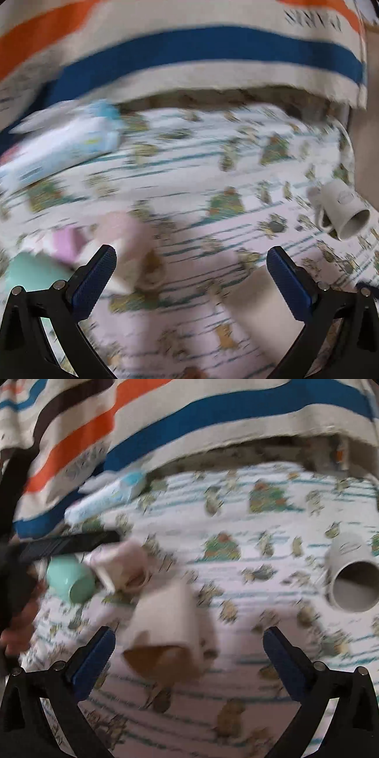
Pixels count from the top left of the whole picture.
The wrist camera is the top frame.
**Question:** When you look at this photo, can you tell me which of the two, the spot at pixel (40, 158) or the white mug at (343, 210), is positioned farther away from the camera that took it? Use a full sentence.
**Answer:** Of the two, the spot at pixel (40, 158) and the white mug at (343, 210), the farther is the white mug at (343, 210).

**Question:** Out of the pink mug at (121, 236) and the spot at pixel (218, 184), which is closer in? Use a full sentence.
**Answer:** Measured from the camera, the closer of the pink mug at (121, 236) and the spot at pixel (218, 184) is the pink mug at (121, 236).

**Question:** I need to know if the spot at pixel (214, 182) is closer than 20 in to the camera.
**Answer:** yes

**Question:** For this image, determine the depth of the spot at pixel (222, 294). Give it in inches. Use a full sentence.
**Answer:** From where the picture was taken, the spot at pixel (222, 294) is about 8.1 in away.

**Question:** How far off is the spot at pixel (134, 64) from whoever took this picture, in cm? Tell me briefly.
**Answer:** The spot at pixel (134, 64) sits 21.5 cm from the camera.

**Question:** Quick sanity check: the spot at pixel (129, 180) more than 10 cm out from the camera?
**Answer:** yes

